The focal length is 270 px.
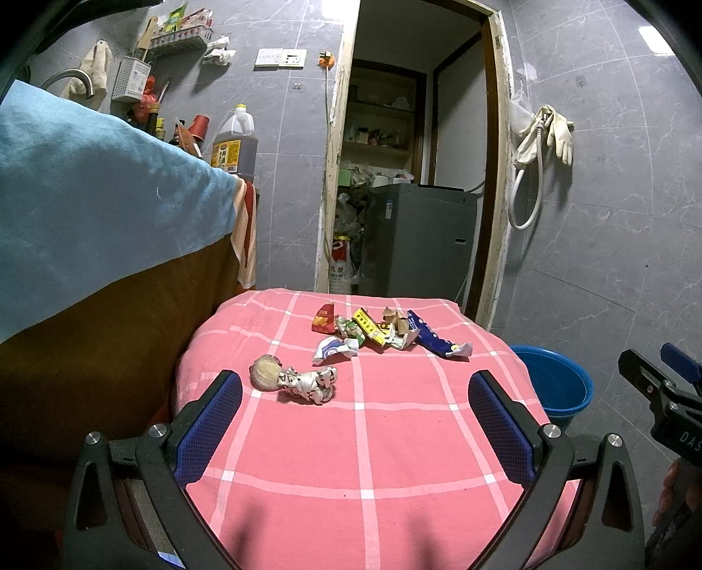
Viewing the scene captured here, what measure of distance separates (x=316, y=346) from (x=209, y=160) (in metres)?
0.75

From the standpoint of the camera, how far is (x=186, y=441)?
0.06 metres

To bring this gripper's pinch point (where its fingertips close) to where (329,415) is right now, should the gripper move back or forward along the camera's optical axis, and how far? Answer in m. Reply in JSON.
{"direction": "forward", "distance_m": 0.113}

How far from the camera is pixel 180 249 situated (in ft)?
0.90

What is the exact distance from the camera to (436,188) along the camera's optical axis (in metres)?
1.25

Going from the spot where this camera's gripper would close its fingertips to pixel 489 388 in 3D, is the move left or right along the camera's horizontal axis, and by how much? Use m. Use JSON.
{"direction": "right", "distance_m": 0.054}

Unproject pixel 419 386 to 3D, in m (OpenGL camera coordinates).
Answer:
(0.077, -0.107, -0.295)

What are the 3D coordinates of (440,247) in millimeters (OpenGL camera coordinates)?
(461, 251, -1354)

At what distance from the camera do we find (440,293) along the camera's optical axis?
1.43 m

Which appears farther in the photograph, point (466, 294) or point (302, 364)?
point (466, 294)

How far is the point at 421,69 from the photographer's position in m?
1.68

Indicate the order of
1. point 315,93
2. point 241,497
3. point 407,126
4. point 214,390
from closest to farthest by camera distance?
point 214,390, point 241,497, point 315,93, point 407,126

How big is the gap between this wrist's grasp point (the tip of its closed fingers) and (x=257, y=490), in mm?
131

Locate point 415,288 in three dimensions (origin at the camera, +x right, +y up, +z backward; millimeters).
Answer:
(330, 38, -1388)

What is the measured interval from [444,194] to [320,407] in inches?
51.47

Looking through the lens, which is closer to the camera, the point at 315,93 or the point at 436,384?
the point at 436,384

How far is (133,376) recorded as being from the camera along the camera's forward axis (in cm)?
18.8

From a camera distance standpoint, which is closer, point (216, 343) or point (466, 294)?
point (216, 343)

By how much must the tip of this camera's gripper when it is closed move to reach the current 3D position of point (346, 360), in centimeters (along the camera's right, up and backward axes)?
(-0.7, -4.7, -20.0)

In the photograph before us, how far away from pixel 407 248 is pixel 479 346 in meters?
0.98

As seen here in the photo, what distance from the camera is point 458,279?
1.43 metres

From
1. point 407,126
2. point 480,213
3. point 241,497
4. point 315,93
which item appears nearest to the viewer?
point 241,497

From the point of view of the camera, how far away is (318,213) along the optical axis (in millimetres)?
845

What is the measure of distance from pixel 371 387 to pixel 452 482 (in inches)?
5.55

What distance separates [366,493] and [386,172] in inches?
88.88

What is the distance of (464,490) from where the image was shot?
16.1 cm

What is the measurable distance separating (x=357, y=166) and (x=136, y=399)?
7.122ft
